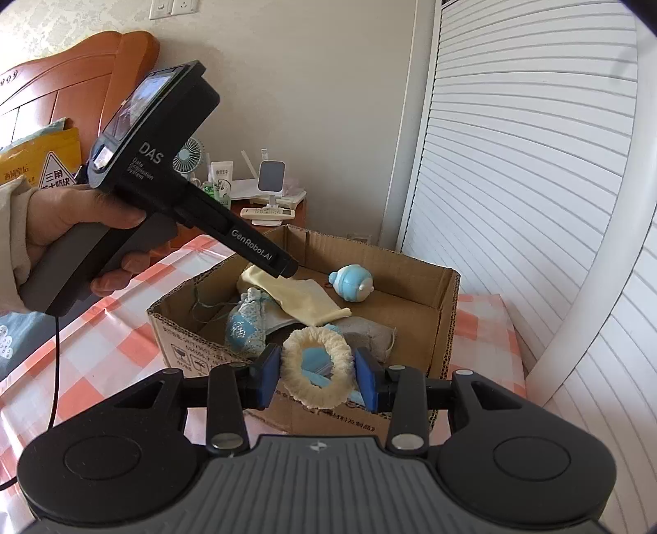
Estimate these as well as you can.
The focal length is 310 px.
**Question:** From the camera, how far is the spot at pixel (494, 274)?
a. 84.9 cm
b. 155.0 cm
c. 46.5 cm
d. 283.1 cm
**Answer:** c. 46.5 cm

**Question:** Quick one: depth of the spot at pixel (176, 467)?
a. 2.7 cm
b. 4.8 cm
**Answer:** b. 4.8 cm

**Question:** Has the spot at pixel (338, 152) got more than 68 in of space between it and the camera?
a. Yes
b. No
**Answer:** b. No

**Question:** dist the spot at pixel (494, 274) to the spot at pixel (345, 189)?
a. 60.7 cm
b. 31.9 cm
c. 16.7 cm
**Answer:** a. 60.7 cm

